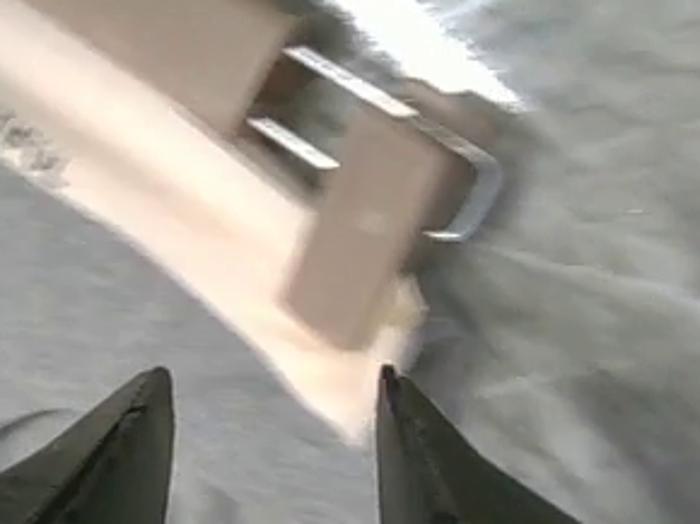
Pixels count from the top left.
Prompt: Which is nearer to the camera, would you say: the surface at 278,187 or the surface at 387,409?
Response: the surface at 387,409

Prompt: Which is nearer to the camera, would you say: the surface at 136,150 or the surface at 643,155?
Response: the surface at 643,155

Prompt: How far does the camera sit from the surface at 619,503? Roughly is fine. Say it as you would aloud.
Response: nineteen centimetres

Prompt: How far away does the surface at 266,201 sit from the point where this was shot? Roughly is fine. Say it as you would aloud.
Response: twenty-one centimetres

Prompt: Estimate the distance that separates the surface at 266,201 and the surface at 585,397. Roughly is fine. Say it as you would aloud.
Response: eight centimetres

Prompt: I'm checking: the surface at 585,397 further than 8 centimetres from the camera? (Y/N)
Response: Y

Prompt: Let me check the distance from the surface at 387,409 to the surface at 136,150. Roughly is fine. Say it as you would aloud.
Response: eleven centimetres

